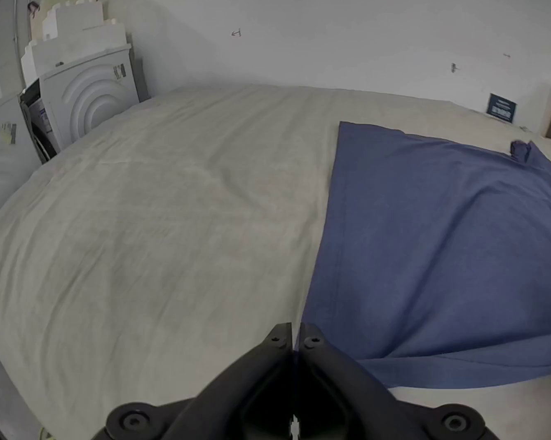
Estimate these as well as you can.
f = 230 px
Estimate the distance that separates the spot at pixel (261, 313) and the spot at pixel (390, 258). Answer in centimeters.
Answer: approximately 12.8 cm
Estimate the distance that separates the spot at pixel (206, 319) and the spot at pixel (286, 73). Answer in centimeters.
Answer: approximately 106.2 cm
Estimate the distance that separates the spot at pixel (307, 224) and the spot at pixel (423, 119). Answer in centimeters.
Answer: approximately 53.4 cm
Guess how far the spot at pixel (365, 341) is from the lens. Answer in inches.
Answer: approximately 5.9 in
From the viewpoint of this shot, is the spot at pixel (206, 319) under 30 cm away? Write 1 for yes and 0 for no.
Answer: 1
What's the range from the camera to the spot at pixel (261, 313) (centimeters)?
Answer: approximately 18.3 cm
